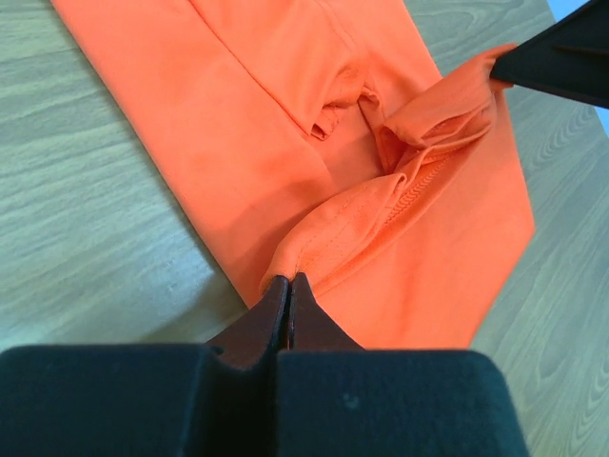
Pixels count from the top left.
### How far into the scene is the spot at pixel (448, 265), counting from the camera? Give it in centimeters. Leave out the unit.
24.4

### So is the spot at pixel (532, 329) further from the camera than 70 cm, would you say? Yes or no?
no

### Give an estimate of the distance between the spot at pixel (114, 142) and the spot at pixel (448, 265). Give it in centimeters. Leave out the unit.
20.6

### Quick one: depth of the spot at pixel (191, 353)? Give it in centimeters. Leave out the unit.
3.4

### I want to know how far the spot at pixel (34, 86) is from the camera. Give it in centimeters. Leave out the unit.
15.9

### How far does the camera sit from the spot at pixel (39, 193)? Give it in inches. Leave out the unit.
6.0

